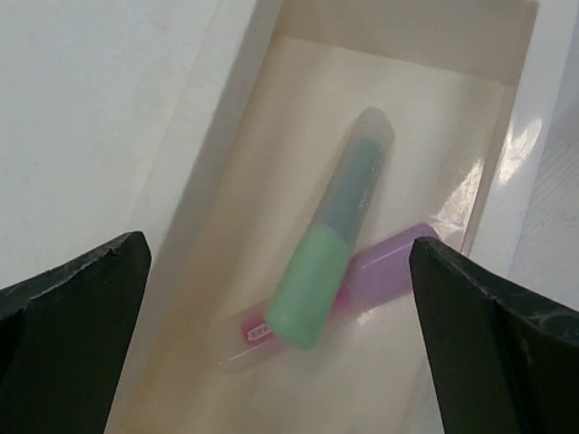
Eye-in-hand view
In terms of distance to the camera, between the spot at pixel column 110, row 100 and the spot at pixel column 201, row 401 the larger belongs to the spot at pixel column 201, row 401.
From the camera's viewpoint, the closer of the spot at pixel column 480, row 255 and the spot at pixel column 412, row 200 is the spot at pixel column 480, row 255.
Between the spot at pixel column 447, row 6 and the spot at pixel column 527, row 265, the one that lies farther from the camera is the spot at pixel column 527, row 265.
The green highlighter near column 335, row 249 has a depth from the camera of 22.0 centimetres.
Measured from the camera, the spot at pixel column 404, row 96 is 24.1 centimetres away.
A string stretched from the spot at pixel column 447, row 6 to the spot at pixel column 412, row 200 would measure 8.7 centimetres.
